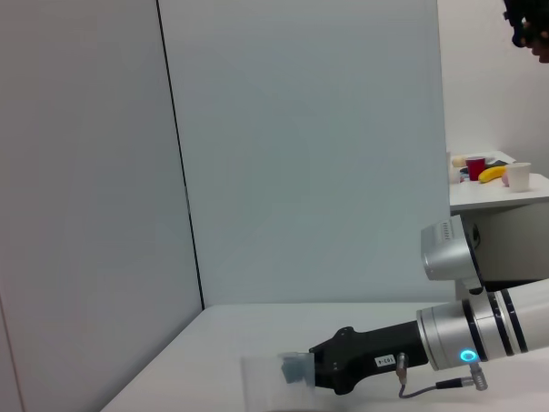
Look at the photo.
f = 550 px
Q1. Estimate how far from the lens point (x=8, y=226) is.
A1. Somewhere near 1.7 feet.

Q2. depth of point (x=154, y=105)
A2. I'd estimate 2.6 feet.

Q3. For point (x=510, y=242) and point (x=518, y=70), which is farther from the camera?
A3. It would be point (x=518, y=70).

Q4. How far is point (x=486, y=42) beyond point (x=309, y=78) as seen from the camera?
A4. About 5.0 feet.

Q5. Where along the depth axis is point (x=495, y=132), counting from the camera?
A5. It's about 7.8 feet away.

